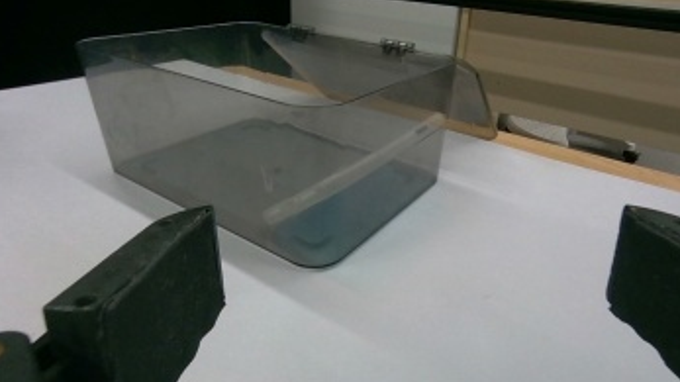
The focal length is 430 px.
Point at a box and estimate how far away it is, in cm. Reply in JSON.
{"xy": [257, 145], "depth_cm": 22.5}
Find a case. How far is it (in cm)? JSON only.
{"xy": [355, 183], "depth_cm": 24.0}
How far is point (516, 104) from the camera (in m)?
1.440
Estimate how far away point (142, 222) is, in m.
0.280
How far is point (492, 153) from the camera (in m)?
0.410
